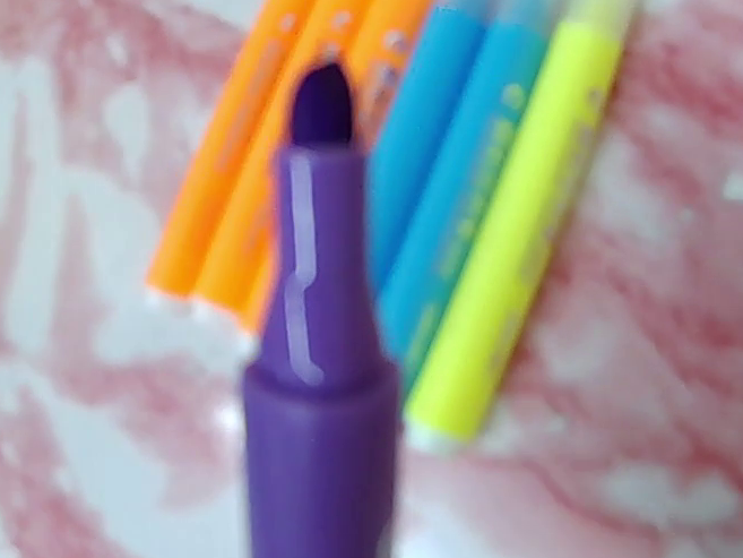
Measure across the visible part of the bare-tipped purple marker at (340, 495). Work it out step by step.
Physical size ~ 1.3 cm
Edges: (247, 499), (395, 493)
Apparent size = sqrt((395 - 247)**2 + (499 - 493)**2) = 148 px
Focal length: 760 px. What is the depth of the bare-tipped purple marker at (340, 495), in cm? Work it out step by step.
Depth = focal length * physical size / apparent size = 760 * 1.3 / 148 = 6.7 cm
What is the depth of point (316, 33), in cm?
17.3
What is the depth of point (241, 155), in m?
0.18
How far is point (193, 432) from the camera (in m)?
0.20
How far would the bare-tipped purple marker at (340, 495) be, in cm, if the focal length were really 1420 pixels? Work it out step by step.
Depth = focal length * physical size / apparent size = 1420 * 1.3 / 148 = 12.5 cm
